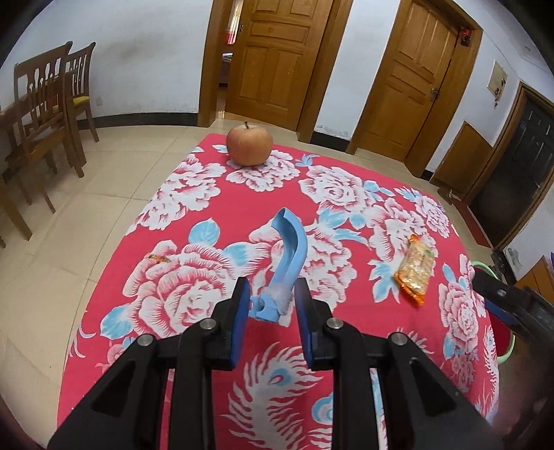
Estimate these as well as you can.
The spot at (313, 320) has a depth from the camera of 7.9 cm.
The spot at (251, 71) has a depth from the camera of 156.5 cm.
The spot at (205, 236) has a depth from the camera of 21.3 cm.
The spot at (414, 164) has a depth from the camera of 192.4 cm.
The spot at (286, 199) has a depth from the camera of 27.9 cm.
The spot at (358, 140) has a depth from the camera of 170.8 cm.
